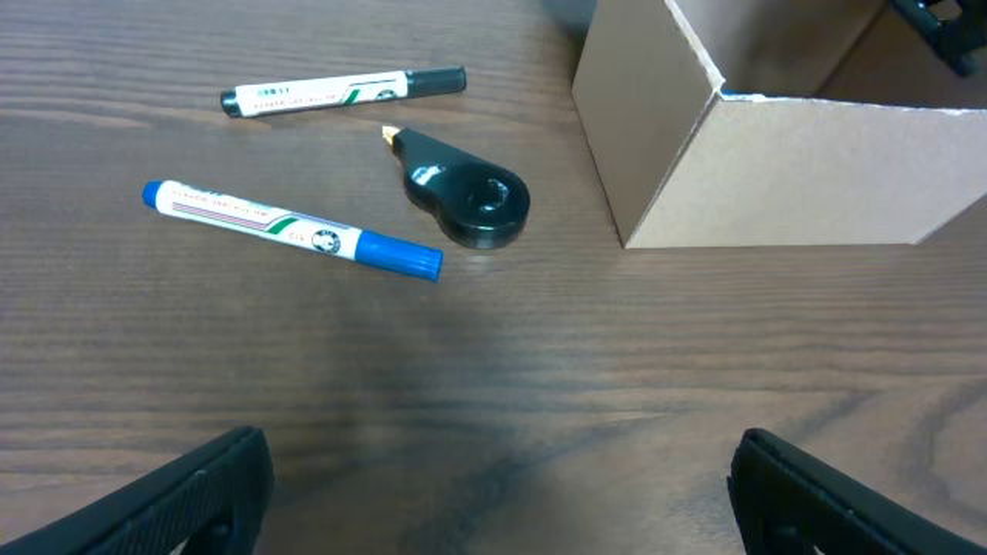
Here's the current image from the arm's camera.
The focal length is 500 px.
Does reaching the smooth white cylindrical whiteboard marker near <252, 100> mean moving the hand left or right?
left
How far left/right must the TCP travel to sit in line with the blue marker near <196, 205>? [millimeters] Number only. Use signs: + is right.
-135
Find the gripper displacement, left-right and up-down in the camera view, that aligns it with the box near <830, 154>. [millimeters] Number only. Positive means right and down.
[+146, -26]
